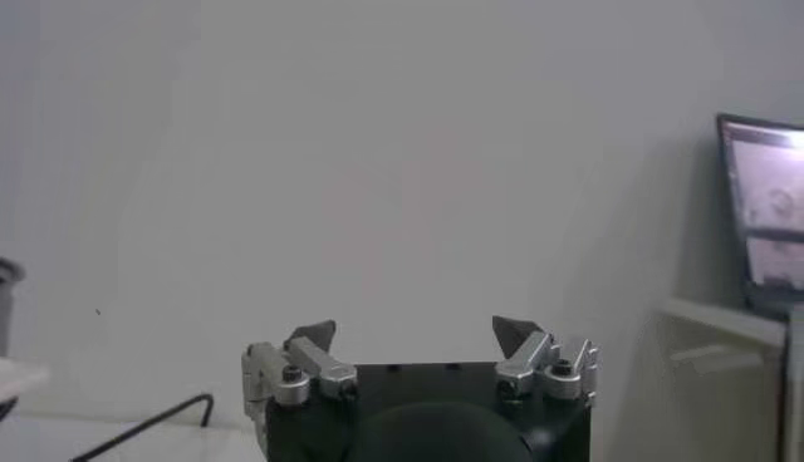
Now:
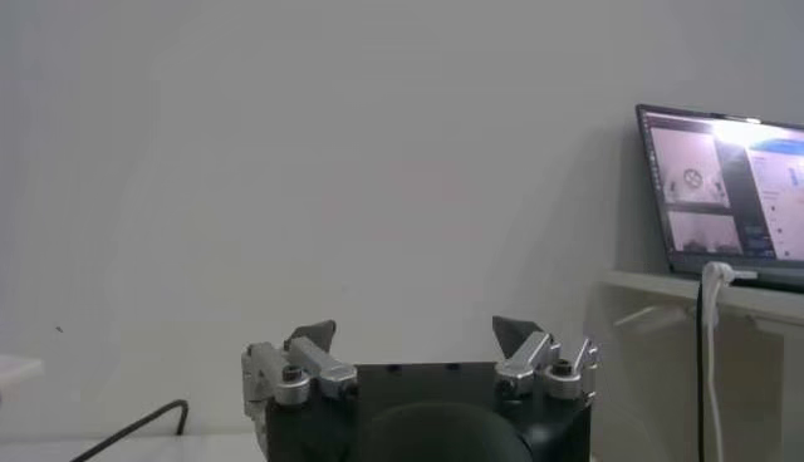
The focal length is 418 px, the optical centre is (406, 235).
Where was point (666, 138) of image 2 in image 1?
[751, 154]
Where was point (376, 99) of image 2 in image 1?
[425, 98]
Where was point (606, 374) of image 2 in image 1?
[655, 411]
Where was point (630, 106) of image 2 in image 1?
[709, 115]
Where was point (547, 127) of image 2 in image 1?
[610, 135]
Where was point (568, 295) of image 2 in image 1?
[620, 321]
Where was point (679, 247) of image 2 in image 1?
[758, 280]
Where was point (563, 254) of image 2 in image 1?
[618, 275]
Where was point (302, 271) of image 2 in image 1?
[335, 274]
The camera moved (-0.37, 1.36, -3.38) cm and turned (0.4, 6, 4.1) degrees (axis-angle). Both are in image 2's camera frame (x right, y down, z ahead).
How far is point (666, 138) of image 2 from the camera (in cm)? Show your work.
Same point in image 1: (751, 154)
Lens distortion: small
With the camera's turn undone = (751, 154) rotated by (-0.4, -6, -4.1) degrees = (677, 142)
Parallax in x = 677 - 666 = 11 px
Pixels from centre = 677 - 406 = 271 px
Depth = (focal length * move right - pixels from centre * move ahead) / parallax = (418 * (-0.37) - 271 * (-3.38)) / 11 = (-154.66 - (-915.98)) / 11 = 761.32 / 11 = 69.2 cm
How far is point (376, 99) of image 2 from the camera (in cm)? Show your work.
Same point in image 1: (425, 98)
Lens distortion: small
With the camera's turn undone = (425, 98) rotated by (-0.4, -6, -4.1) degrees = (371, 102)
Parallax in x = 371 - 376 = -5 px, too small to triangulate
Depth: about 60.4 cm
